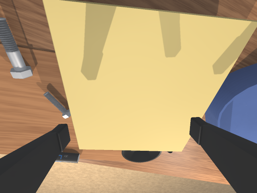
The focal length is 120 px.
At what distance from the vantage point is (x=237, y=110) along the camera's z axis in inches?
8.12

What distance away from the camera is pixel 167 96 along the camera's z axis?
0.411ft

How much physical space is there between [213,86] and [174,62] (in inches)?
1.97

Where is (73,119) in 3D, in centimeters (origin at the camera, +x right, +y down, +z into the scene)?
(-6.3, 2.6, 14.0)

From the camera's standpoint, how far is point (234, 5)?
0.126 metres

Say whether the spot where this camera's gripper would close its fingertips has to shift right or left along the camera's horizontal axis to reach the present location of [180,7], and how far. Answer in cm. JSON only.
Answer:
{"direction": "right", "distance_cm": 5.2}

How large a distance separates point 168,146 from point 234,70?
0.138m

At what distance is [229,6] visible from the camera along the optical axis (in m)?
0.126

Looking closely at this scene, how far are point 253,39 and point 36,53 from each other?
0.838ft

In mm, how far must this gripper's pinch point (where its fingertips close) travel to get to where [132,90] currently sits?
37

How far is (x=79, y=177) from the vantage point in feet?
7.199

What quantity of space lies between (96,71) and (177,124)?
4.40 inches

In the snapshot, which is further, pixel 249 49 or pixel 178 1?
pixel 249 49

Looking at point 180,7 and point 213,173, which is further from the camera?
point 213,173

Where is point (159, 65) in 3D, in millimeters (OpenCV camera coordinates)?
(27, -27, 105)

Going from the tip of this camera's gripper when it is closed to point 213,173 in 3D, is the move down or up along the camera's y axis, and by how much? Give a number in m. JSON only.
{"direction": "down", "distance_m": 0.191}

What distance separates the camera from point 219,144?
75mm

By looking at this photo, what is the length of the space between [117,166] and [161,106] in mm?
255

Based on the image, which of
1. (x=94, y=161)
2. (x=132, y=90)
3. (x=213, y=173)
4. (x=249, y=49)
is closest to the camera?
(x=132, y=90)

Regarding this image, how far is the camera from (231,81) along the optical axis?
161mm

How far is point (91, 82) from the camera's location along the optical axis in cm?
11.3

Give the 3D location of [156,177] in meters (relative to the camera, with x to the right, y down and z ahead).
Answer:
(0.515, 1.487, 2.280)

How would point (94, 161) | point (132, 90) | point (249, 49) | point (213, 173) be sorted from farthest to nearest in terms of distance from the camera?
point (213, 173) > point (94, 161) > point (249, 49) > point (132, 90)

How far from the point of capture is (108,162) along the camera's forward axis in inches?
11.73

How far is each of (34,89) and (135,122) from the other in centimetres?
15.0

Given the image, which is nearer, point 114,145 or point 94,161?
point 114,145

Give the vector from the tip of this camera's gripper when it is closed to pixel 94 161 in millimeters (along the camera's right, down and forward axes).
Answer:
(-82, 126, 187)
